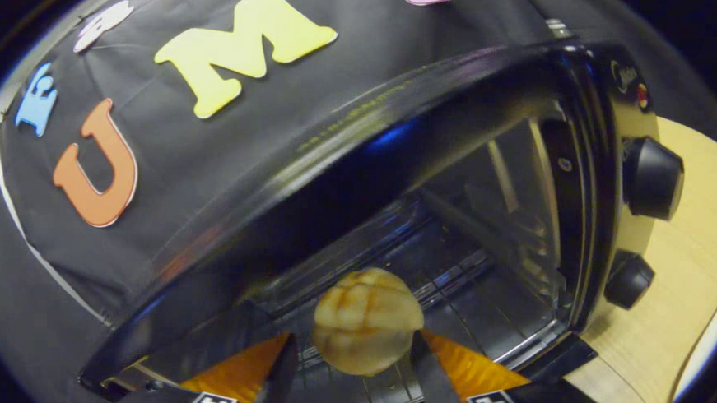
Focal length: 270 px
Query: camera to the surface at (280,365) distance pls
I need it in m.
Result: The camera is 0.094 metres from the surface at (280,365).
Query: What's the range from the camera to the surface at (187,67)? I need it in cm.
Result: That's 43.6 centimetres.
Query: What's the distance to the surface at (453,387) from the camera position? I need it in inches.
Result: Approximately 2.7 inches.
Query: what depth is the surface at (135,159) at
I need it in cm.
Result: It's 42.8 centimetres away.
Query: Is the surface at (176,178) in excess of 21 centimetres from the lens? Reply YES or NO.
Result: YES
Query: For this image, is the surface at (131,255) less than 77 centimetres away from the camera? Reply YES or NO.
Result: YES
